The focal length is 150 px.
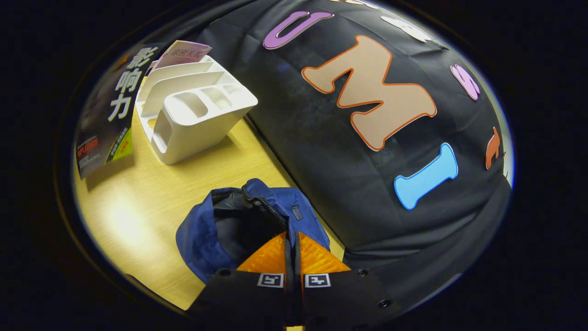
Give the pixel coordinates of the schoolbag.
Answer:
(216, 230)

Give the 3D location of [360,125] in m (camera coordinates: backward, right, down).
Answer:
(-0.397, 0.199, -0.153)

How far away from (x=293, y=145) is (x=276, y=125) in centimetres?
10.7

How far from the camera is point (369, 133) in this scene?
1.300ft

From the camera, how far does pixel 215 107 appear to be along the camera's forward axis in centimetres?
25.5

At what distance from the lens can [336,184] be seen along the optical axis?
517 millimetres

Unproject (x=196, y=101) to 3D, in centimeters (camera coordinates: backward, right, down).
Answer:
(-22.9, -20.6, -16.2)

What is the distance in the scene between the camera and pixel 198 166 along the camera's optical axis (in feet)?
1.039

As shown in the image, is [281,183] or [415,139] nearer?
[415,139]

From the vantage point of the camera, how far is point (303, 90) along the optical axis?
415 mm

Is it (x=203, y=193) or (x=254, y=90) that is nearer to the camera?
(x=203, y=193)

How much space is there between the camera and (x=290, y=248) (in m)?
0.104

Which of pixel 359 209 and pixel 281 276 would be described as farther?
pixel 359 209

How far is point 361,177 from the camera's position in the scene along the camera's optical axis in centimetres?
47.0

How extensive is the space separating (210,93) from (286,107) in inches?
10.81

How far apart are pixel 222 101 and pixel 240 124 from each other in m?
0.282

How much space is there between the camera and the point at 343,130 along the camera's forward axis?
42.8 cm

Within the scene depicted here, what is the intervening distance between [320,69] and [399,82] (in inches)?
9.48
